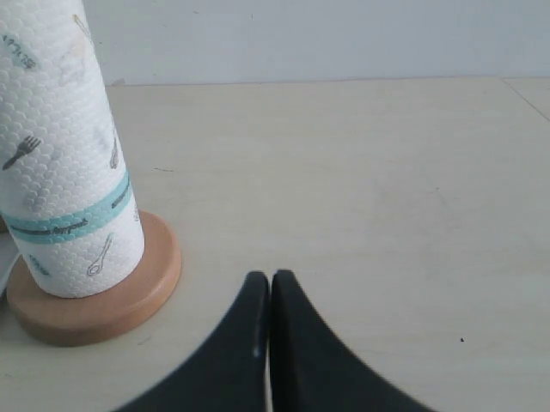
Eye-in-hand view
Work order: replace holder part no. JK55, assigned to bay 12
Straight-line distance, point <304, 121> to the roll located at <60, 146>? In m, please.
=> 0.375
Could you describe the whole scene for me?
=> A roll of patterned paper towels stands on a round brown base at the left of a pale, mostly empty surface. A light-coloured wall runs along the back. The dark tips of a gripper reach in from the bottom edge.
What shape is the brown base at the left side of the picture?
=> The brown base is round, like a thick disc.
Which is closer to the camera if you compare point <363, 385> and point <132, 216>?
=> point <363, 385>
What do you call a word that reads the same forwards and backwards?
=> A word like that is called a palindrome.
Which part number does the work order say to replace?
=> The part number to replace is JK55.
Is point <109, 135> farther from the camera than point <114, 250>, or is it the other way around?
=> point <114, 250>
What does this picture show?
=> It shows a paper towel roll on a brown stand, resting on a pale tabletop with dark gripper fingers in the foreground.
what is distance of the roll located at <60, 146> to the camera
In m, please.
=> 0.226
